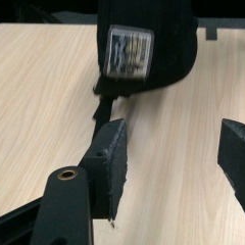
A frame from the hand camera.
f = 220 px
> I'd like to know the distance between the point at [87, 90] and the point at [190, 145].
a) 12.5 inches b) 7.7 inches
b
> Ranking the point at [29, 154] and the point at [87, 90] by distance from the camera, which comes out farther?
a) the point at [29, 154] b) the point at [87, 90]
b
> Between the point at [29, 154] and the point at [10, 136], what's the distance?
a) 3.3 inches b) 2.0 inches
b
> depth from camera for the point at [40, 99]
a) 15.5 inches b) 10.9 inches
a
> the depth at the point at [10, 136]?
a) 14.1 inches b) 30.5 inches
a
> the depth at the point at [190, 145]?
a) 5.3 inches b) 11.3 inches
b
